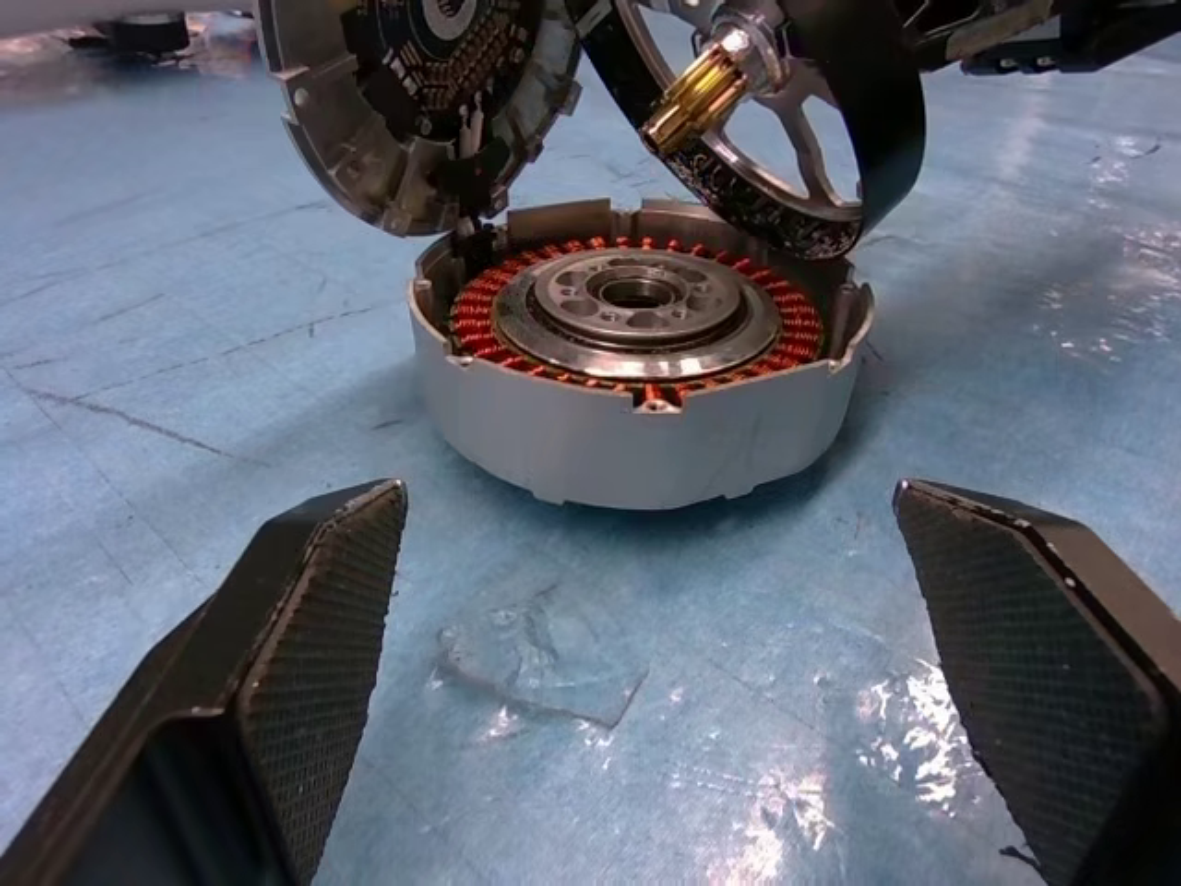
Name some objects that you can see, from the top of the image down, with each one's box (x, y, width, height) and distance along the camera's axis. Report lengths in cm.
1. round gray motor cover: [256, 0, 323, 236], 14.2 cm
2. round gray motor cover: [410, 201, 463, 308], 12.3 cm
3. clear plastic piece: [439, 583, 209, 144], 11.8 cm

